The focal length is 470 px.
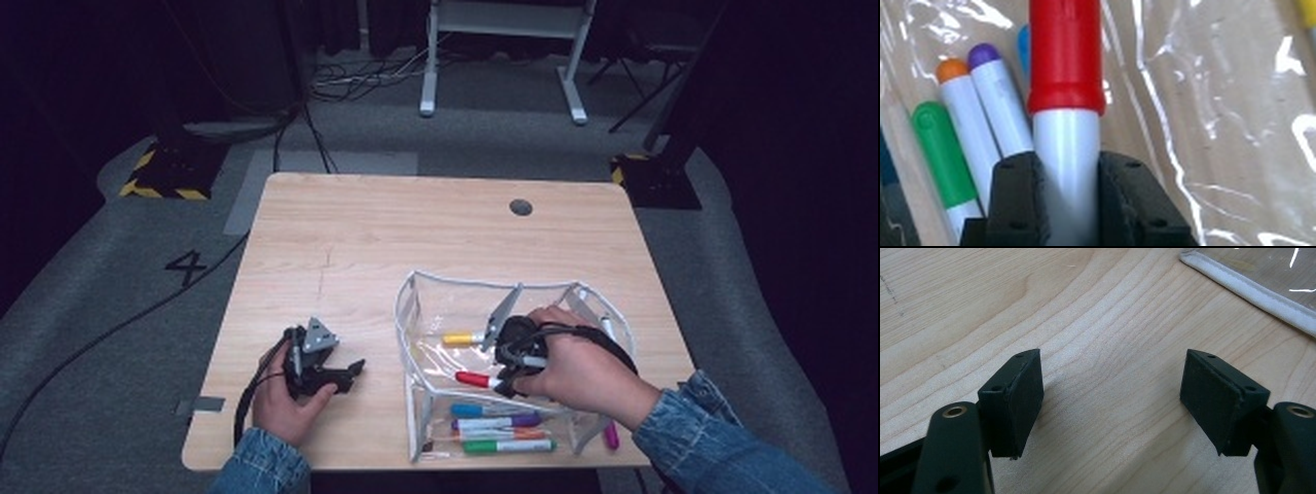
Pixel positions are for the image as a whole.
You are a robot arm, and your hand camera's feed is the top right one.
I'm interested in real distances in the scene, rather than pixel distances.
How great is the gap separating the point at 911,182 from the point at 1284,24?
18.0 centimetres

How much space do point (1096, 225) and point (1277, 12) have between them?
15.6 cm

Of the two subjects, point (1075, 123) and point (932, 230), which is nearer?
point (1075, 123)

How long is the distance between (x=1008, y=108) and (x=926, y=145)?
1.55 inches

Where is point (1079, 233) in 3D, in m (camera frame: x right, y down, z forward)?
(-0.004, 0.024, 0.100)

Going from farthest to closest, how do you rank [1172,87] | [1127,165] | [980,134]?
1. [1172,87]
2. [980,134]
3. [1127,165]

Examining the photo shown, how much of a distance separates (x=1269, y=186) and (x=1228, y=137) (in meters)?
0.029

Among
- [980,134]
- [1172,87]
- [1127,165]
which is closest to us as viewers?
[1127,165]

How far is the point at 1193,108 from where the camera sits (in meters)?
0.218

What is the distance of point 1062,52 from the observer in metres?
0.112

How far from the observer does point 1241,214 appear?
0.721ft

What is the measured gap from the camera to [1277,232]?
22.1 centimetres

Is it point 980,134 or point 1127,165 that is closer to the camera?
point 1127,165

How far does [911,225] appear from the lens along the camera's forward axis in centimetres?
21.0

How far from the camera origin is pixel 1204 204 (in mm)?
218

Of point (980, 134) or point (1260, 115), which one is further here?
point (1260, 115)

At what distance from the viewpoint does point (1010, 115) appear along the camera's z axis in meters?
0.198

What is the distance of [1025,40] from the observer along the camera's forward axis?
20.7 cm

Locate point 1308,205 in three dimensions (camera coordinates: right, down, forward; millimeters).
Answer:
(92, 37, 222)

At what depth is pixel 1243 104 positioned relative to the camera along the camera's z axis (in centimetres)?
22.0

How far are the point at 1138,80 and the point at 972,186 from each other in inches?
3.43

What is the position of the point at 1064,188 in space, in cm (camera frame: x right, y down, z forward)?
(-0.7, 1.4, 10.2)

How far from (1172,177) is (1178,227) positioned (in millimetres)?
140
